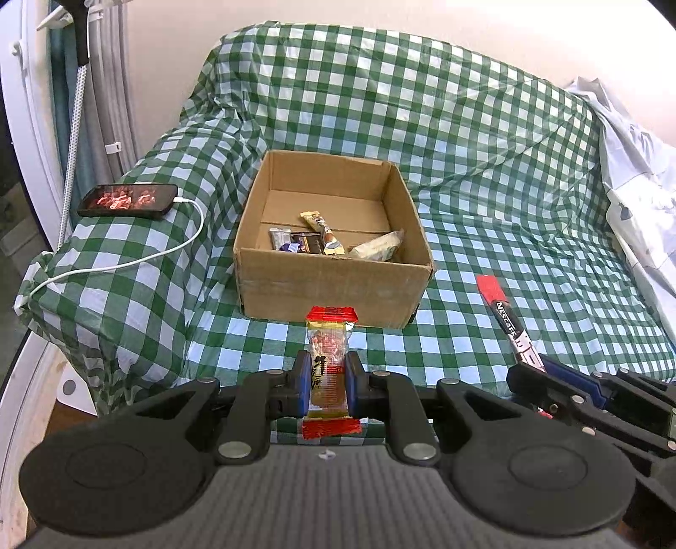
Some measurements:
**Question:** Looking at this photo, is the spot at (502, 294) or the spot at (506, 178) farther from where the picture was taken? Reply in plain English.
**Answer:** My answer is the spot at (506, 178).

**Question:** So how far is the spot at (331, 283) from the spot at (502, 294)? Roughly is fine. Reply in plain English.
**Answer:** Roughly 38 centimeters.

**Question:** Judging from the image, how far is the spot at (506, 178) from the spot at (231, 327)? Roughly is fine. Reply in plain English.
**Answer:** About 82 centimeters apart.

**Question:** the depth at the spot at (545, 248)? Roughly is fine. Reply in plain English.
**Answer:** Somewhere near 71 centimeters.

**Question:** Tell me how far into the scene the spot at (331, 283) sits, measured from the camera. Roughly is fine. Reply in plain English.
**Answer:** It's 43 centimeters away.

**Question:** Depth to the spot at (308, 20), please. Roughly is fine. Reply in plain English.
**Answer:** That's 65 centimeters.

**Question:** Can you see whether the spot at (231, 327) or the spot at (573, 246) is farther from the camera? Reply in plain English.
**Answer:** The spot at (573, 246) is deeper.

